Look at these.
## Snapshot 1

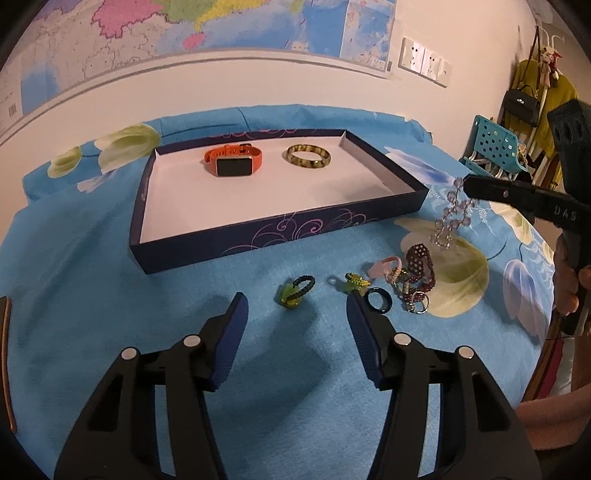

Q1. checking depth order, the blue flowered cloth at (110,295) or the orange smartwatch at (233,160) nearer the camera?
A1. The blue flowered cloth.

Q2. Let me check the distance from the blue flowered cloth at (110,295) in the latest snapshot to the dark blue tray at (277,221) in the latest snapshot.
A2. About 14.4 cm.

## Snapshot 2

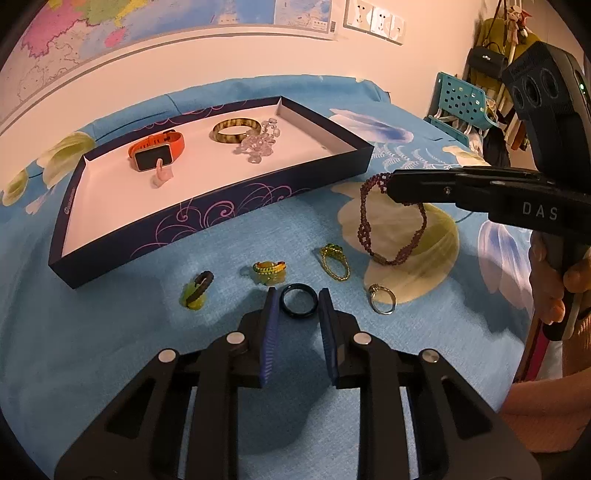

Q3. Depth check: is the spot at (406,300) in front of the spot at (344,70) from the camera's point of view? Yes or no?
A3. Yes.

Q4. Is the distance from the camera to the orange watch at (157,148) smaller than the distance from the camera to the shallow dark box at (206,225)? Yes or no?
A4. No.

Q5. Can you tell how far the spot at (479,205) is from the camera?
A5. About 8.9 cm.

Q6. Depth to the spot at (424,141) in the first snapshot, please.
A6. About 56.1 cm.

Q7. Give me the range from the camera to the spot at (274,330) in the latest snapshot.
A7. About 9.5 cm.

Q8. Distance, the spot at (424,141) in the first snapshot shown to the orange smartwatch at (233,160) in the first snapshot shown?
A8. About 59.3 cm.

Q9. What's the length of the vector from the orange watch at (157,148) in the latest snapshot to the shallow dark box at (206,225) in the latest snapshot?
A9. About 11.7 cm.

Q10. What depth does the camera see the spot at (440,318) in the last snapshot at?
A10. About 12.7 cm.

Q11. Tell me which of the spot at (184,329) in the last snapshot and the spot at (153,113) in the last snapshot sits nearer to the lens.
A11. The spot at (184,329) in the last snapshot.

